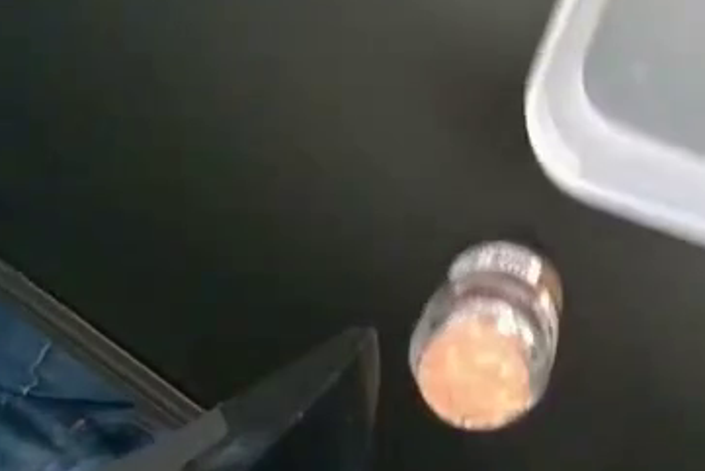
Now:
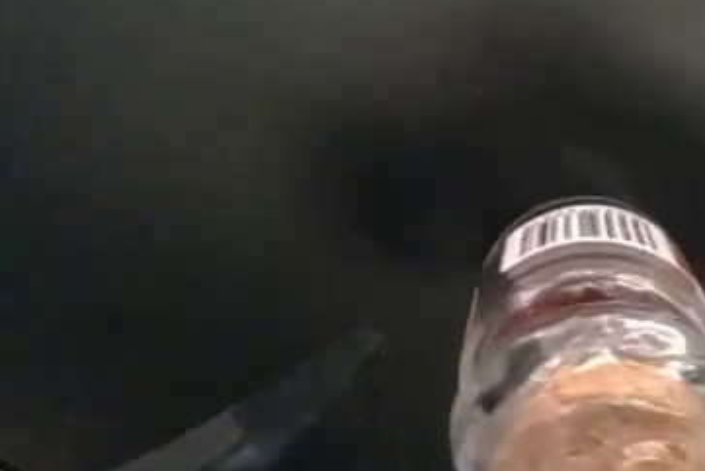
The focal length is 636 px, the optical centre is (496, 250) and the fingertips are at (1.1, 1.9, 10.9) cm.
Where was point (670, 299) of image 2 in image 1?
[521, 299]
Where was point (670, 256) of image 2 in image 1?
[534, 280]
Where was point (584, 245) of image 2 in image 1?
[490, 269]
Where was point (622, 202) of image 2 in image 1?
[532, 247]
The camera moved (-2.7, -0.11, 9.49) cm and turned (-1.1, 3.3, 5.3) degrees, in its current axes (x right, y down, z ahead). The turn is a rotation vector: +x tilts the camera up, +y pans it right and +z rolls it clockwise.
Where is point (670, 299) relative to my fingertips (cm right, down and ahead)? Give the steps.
Same point in image 1: (521, 299)
Lens distortion: small
Without the rotation = (521, 299) rotated by (1.1, -3.3, -5.3) degrees = (488, 286)
Shift in x = 488 - 670 = -182 px
Pixels from centre = 488 - 496 = -8 px
Depth = (focal length * move right - pixels from centre * move ahead) / shift = (636 * (-2.7) - (-8) * 9.49) / (-182) = (-1717.2 - (-75.92)) / (-182) = -1641.28 / (-182) = 9.0 cm
Right of the camera = (x - centre x) * depth / focal length = (670 - 496) * 9.0 / 636 = 2.5 cm
Down from the camera = (y - centre y) * depth / focal length = (299 - 250) * 9.0 / 636 = 0.7 cm
From the fingertips = (right, down, depth) - fingertips = (2.5, 0.7, 9.0) - (1.1, 1.9, 10.9) = (1.4, -1.2, -1.9) cm
Between the fingers? maybe
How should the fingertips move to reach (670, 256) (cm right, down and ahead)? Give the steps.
Same point in image 1: (534, 280)
Lens distortion: small
Without the rotation = (534, 280) rotated by (1.1, -3.3, -5.3) degrees = (499, 266)
Shift in x = 499 - 670 = -171 px
Pixels from centre = 499 - 496 = 3 px
Depth = (focal length * move right - pixels from centre * move ahead) / shift = (636 * (-2.7) - 3 * 9.49) / (-171) = (-1717.2 - 28.47) / (-171) = -1745.67 / (-171) = 10.2 cm
Right of the camera = (x - centre x) * depth / focal length = (670 - 496) * 10.2 / 636 = 2.8 cm
Down from the camera = (y - centre y) * depth / focal length = (256 - 250) * 10.2 / 636 = 0.1 cm
From the fingertips = (right, down, depth) - fingertips = (2.8, 0.1, 10.2) - (1.1, 1.9, 10.9) = (1.7, -1.8, -0.7) cm
Between the fingers? no
